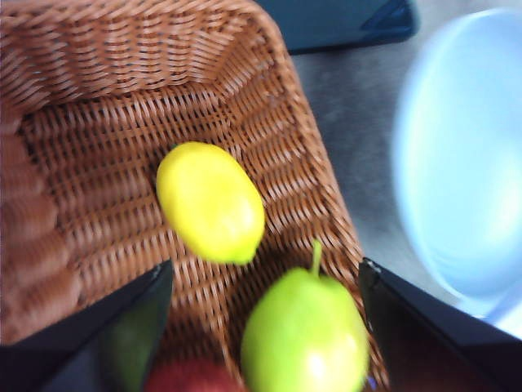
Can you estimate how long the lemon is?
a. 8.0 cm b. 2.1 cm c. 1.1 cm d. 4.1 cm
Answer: a
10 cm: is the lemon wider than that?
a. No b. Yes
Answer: a
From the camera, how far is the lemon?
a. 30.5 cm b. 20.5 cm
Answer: b
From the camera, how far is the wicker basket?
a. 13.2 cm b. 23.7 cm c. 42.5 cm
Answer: b
